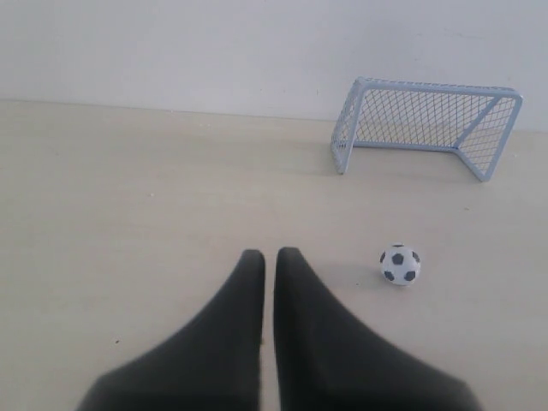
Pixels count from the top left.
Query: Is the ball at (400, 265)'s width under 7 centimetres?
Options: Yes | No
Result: Yes
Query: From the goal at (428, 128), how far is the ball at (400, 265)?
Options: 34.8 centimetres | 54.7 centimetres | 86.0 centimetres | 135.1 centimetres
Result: 34.8 centimetres
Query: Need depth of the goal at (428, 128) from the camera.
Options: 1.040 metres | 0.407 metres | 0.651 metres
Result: 0.651 metres
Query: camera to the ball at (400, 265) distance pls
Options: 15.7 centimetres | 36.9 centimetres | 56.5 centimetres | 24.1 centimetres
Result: 36.9 centimetres
